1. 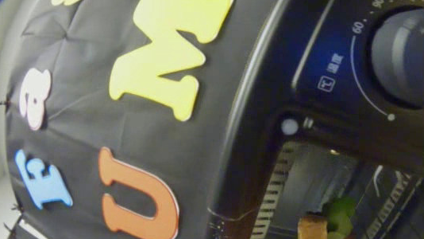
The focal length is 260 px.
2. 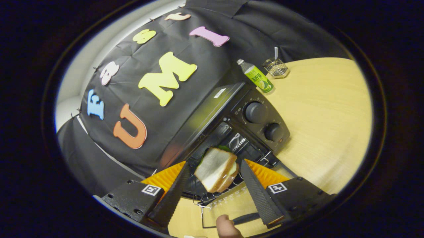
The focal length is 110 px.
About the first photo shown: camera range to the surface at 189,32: 61.8 centimeters
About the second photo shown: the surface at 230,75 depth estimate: 61.0 centimeters
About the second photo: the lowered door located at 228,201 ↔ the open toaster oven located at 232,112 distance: 24.9 centimeters
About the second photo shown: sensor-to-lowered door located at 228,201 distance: 20.0 centimeters
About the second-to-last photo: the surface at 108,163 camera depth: 78.8 centimeters
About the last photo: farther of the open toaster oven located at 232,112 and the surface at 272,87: the surface at 272,87
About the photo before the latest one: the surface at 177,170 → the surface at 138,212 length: 24.6 centimeters
